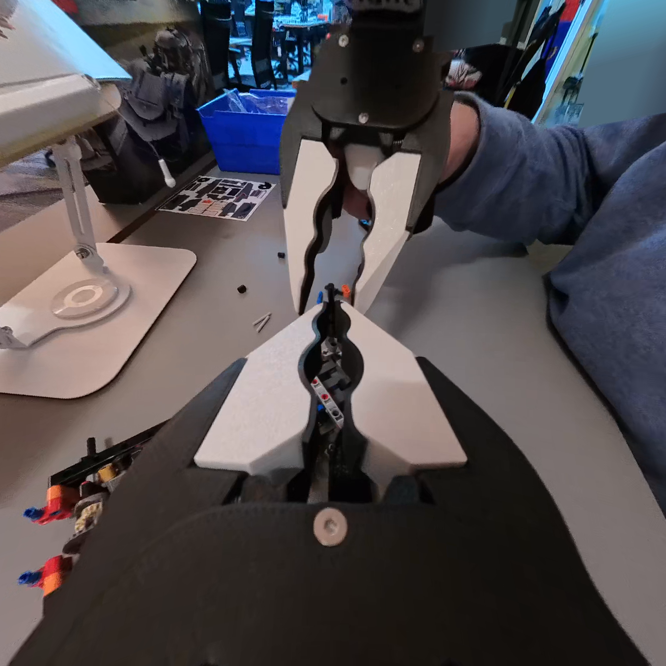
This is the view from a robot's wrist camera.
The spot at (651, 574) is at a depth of 17.4 centimetres.
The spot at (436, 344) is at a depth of 29.1 centimetres.
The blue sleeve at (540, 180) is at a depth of 28.5 centimetres.
